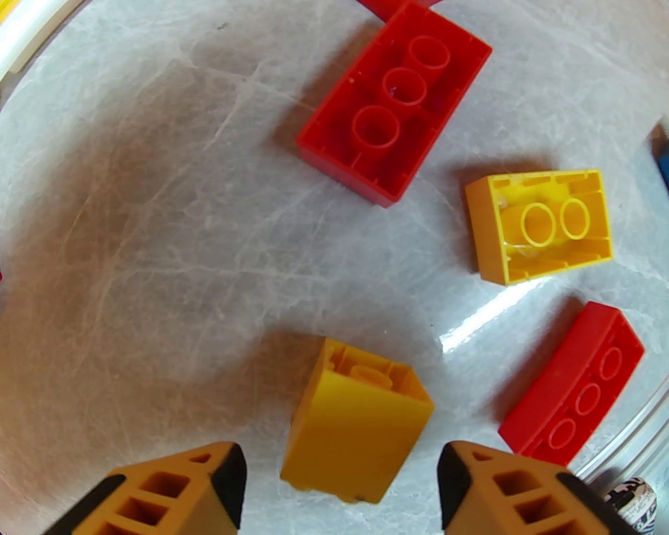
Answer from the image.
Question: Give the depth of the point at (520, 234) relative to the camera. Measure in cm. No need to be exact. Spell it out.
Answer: Nine centimetres

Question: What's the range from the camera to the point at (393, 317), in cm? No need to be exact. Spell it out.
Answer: Eleven centimetres

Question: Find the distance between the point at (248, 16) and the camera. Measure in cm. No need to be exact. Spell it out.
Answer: Ten centimetres

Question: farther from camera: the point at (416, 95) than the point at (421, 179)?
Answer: Nope

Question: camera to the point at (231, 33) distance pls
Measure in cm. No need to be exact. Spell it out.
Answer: Ten centimetres

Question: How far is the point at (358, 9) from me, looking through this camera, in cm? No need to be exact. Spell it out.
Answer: Ten centimetres

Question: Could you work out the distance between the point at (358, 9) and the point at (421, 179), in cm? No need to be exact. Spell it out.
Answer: Seven centimetres

